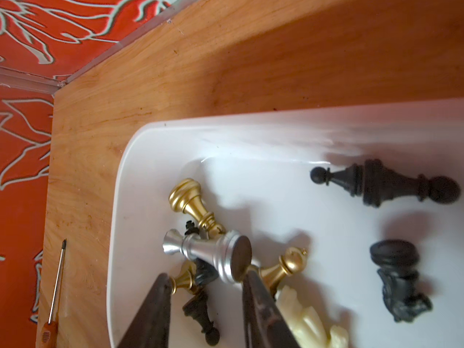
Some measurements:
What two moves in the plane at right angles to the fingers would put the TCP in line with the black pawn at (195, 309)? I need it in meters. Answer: left: 0.011 meters, down: 0.100 meters
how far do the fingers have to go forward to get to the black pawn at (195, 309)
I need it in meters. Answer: 0.053 meters
